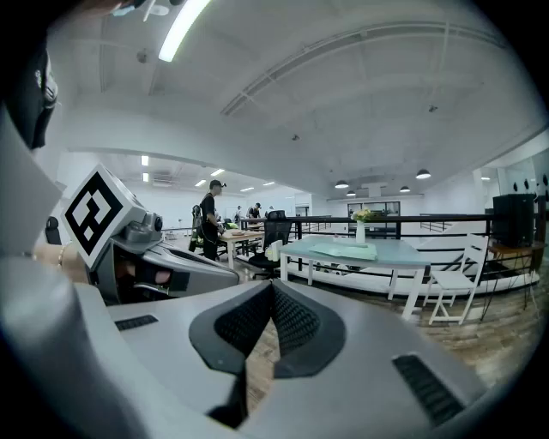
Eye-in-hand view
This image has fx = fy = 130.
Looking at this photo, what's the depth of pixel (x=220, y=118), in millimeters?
2419 millimeters
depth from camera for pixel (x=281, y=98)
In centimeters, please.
222.1 centimeters
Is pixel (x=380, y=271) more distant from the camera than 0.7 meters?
Yes
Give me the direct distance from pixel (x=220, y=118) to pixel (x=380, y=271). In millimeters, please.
4392 millimeters
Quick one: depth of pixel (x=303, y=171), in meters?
4.602 meters
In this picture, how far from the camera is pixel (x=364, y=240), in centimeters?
117.9 centimeters
